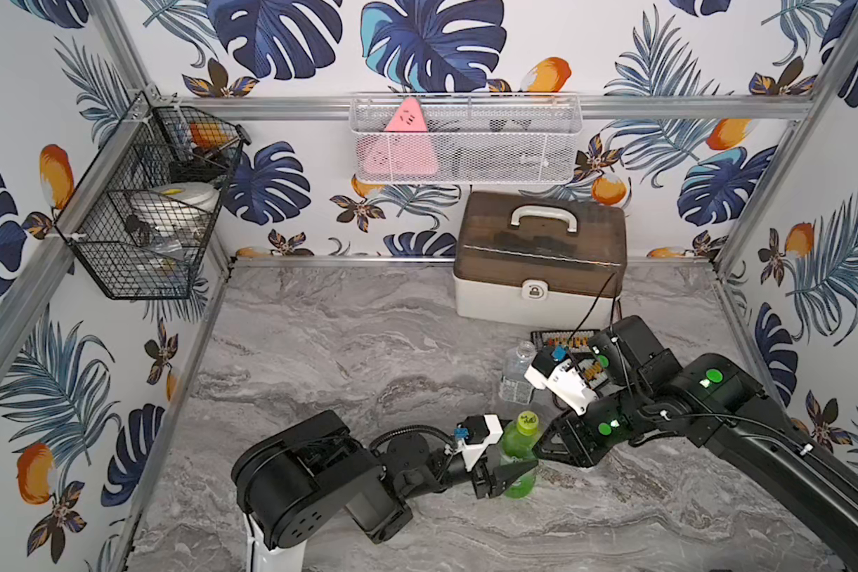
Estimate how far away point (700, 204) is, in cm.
115.4
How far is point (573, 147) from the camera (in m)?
1.020
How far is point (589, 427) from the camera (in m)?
0.625
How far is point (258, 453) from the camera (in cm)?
51.9
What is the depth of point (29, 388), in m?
0.695
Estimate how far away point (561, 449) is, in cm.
70.2
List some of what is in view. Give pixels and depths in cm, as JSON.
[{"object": "brown lid storage box", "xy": [518, 259], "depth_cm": 96.8}, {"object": "black wire basket", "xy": [140, 222], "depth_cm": 84.1}, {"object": "pink triangle card", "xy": [405, 147], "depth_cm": 92.0}]
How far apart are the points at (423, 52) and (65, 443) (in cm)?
82.4
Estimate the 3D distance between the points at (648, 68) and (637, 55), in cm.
3.5
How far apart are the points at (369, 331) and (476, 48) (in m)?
0.576
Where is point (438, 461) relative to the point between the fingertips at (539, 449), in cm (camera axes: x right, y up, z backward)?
-13.8, -3.0, -5.0
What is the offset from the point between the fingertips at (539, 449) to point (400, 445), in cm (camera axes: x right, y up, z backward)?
-18.9, 0.6, 0.7
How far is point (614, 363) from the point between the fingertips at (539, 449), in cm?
19.2
